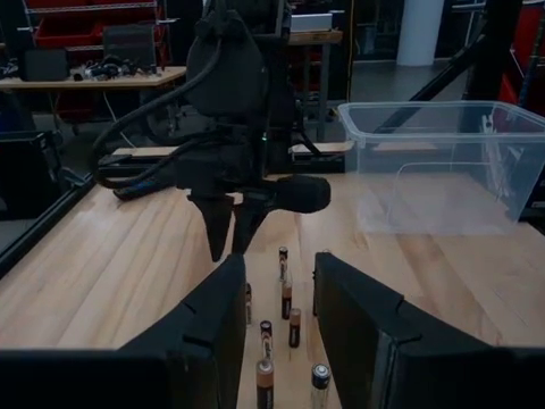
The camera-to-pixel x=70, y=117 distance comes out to 10.2 ft.
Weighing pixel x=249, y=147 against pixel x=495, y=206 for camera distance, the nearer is pixel x=249, y=147.
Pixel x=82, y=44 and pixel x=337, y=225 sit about 11.1 ft from each other.
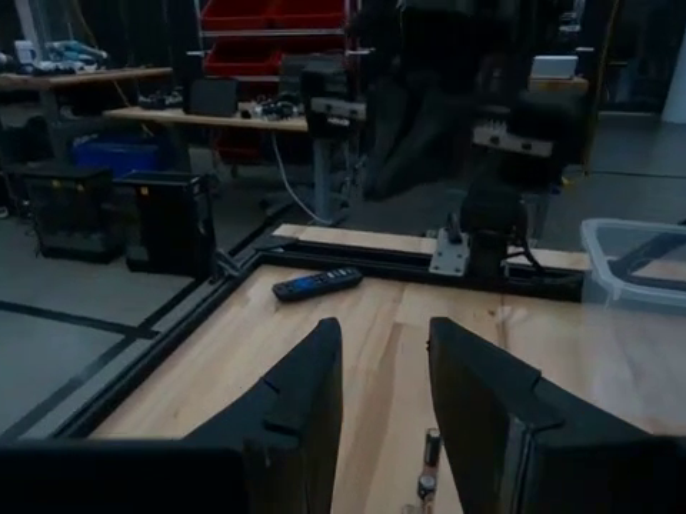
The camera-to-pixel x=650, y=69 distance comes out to 15.5 ft.
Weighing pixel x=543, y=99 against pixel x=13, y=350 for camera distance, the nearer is pixel x=543, y=99.
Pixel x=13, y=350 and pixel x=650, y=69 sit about 19.0 ft from each other.
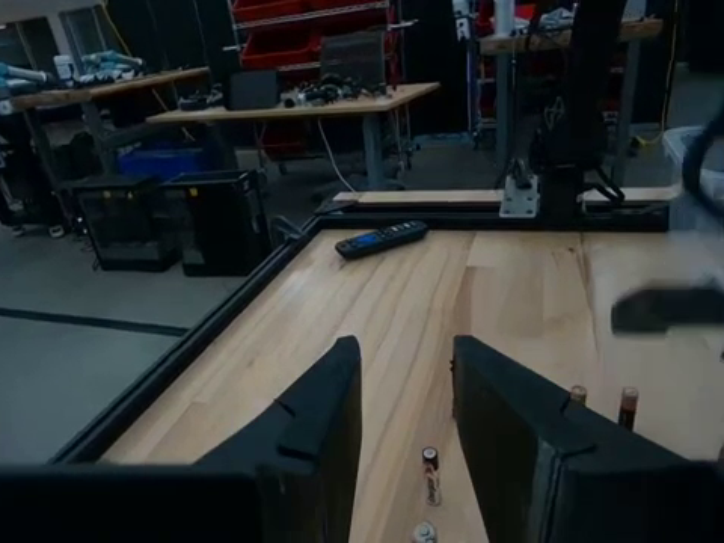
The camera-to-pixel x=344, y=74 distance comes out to 10.2 ft.
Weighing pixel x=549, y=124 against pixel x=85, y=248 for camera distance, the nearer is pixel x=549, y=124.
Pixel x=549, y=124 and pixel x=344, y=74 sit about 8.9 ft from each other.
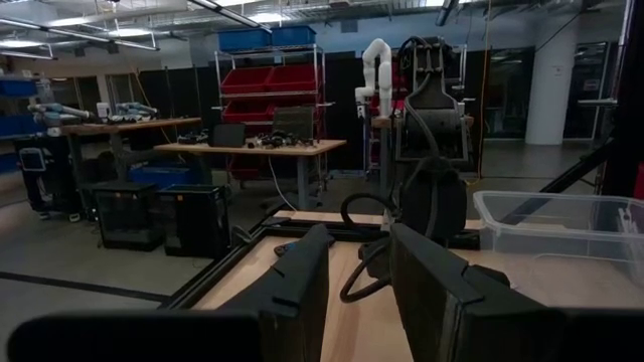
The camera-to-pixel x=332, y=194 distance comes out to 12.0 ft.
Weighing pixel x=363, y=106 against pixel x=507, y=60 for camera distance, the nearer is pixel x=363, y=106.
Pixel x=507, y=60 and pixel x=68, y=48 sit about 22.0 ft from each other.
